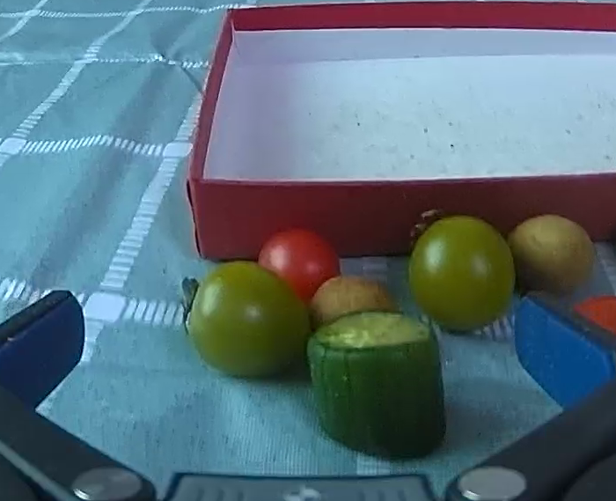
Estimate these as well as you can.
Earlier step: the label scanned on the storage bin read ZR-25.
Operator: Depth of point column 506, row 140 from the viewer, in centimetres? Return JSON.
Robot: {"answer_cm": 29.9}
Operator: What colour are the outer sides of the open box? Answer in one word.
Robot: Red
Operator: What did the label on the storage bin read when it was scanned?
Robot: The storage bin's label read ZR-25.
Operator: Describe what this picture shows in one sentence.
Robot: A gripper is positioned over a cut piece of cucumber, with tomatoes and small brown round items around it and an empty open box behind them.
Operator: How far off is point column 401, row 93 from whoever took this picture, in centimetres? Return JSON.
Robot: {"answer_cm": 33.6}
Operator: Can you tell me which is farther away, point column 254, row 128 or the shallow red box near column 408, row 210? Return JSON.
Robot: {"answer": "point column 254, row 128"}
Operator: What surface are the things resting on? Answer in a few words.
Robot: A checked tablecloth
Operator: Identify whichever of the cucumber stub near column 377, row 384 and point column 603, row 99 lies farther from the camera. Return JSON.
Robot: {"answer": "point column 603, row 99"}
